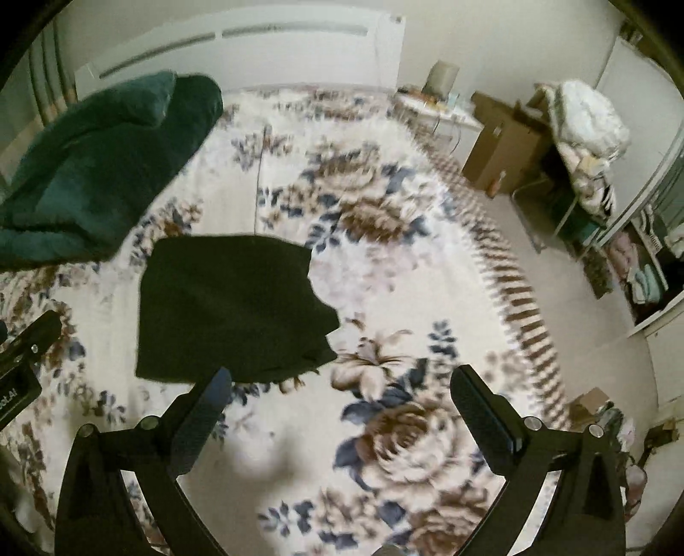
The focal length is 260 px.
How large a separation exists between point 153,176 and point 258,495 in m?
0.64

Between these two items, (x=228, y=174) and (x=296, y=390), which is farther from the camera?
(x=228, y=174)

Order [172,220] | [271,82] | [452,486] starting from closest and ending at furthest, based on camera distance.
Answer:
[452,486] < [172,220] < [271,82]

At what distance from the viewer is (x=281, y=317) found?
0.34 meters

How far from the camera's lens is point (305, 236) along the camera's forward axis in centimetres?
44.5

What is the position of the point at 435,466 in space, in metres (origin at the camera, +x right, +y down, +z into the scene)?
(0.123, 0.225, 0.264)

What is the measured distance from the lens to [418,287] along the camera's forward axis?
408 mm

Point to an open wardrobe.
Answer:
[650,274]

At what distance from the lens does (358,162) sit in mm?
587

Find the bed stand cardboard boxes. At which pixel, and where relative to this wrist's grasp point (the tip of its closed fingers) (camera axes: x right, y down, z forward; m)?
[500,141], offset (0.871, -0.839, 0.929)

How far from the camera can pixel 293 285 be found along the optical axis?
1.236 ft

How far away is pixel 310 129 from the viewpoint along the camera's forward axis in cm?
67.3

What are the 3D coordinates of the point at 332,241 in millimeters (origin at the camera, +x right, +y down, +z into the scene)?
(-13, -84, 444)

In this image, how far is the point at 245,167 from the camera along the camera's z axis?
545 mm

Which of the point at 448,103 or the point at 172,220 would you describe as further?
the point at 448,103

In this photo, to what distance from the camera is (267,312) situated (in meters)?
0.35

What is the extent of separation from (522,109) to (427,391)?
2.00 metres

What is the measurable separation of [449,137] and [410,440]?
1.28 metres

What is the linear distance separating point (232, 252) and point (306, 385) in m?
0.24
